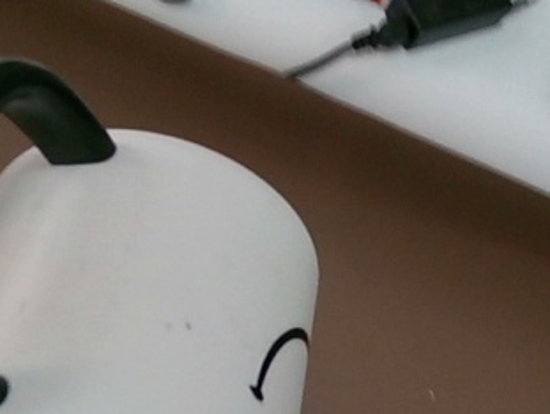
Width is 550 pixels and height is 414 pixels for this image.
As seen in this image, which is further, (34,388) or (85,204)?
(85,204)

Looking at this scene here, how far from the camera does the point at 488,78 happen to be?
0.59m

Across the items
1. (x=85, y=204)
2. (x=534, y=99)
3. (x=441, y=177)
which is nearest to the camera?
(x=85, y=204)

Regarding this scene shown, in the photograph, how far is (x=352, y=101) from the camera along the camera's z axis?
21.50 inches

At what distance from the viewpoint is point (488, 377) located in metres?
0.48

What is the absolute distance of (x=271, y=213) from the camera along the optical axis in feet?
0.50

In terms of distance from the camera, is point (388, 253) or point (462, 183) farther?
point (462, 183)

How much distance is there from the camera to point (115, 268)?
0.12 meters

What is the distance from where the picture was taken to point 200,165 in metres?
0.15

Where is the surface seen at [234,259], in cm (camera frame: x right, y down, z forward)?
(-0.8, 1.1, 13.8)

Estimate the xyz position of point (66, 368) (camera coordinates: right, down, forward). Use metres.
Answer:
(-0.033, 0.026, 0.109)

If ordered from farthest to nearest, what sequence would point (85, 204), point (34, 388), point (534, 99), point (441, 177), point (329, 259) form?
1. point (534, 99)
2. point (441, 177)
3. point (329, 259)
4. point (85, 204)
5. point (34, 388)

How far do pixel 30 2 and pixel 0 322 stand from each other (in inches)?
17.02

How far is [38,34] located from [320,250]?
24.5 cm

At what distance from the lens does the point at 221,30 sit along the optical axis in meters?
0.54

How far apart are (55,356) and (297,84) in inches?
17.23

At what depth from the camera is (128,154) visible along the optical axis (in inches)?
5.73

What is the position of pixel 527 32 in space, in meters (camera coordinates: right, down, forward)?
(0.232, -0.160, 0.624)

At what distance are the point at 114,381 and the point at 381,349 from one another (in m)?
0.38

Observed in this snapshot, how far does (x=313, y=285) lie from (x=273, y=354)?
31 mm

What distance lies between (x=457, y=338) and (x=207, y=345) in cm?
39.4

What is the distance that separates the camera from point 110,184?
0.455ft
